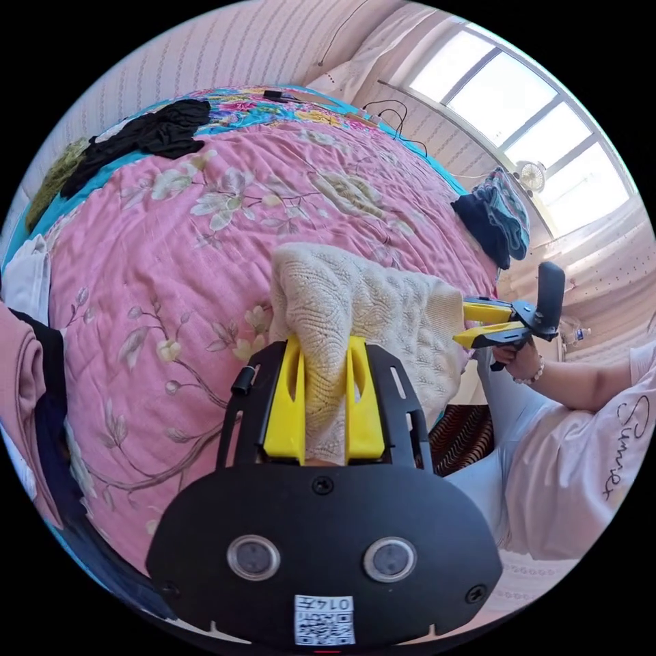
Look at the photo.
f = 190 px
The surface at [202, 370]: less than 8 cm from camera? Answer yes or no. no
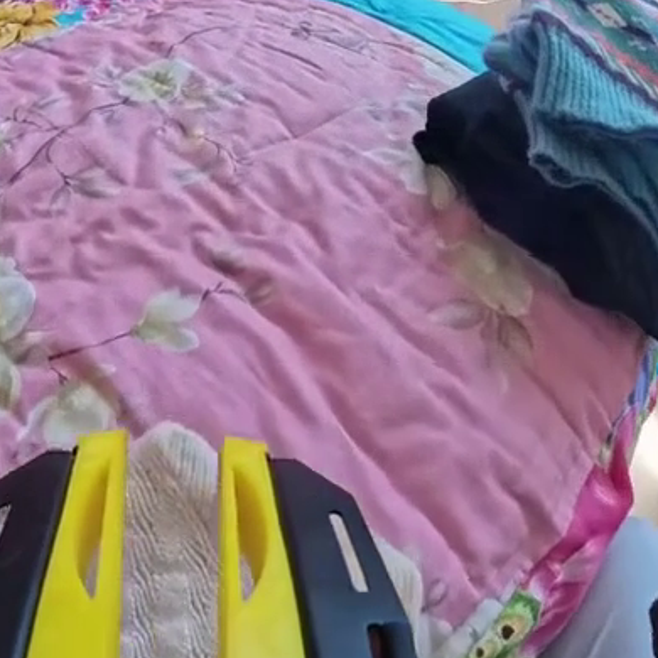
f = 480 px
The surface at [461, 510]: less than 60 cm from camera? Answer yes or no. yes
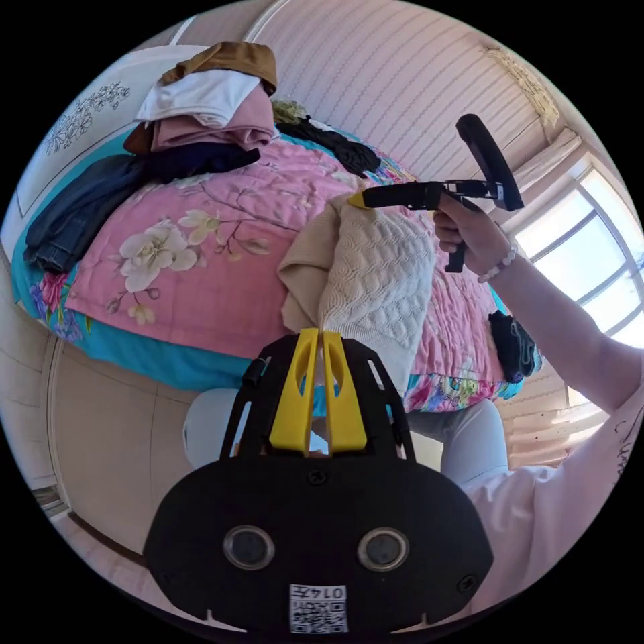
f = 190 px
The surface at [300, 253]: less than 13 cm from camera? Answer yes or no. no
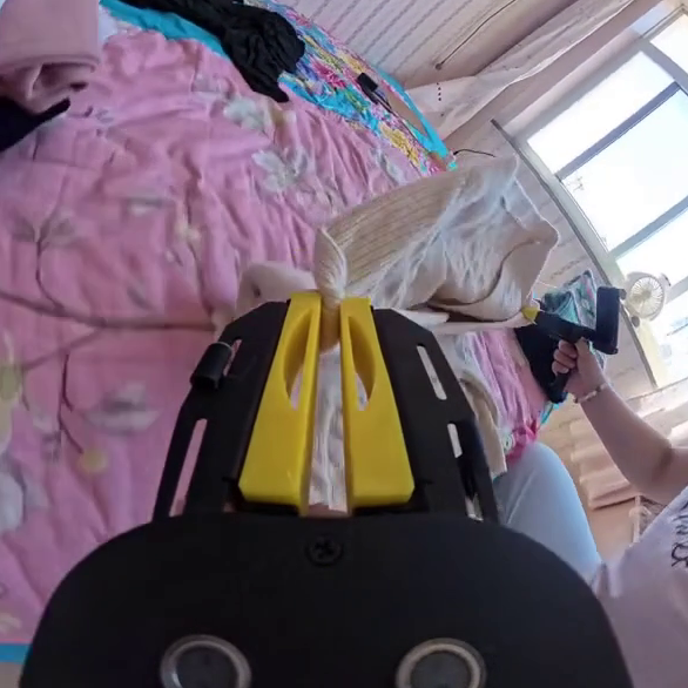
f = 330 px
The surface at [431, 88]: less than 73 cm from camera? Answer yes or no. no
